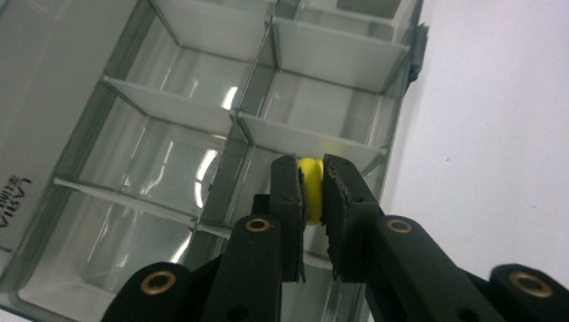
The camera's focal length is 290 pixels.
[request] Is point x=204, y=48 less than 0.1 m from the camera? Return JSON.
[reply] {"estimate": false}
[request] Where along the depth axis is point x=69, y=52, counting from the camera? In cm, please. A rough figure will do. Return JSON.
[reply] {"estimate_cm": 18}
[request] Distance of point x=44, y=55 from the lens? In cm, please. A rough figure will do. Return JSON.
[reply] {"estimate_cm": 18}
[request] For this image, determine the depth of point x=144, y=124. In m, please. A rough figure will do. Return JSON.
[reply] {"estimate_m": 0.17}
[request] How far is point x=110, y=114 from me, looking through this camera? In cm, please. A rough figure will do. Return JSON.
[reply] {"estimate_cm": 14}
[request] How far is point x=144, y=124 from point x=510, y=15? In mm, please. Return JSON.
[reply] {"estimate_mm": 229}
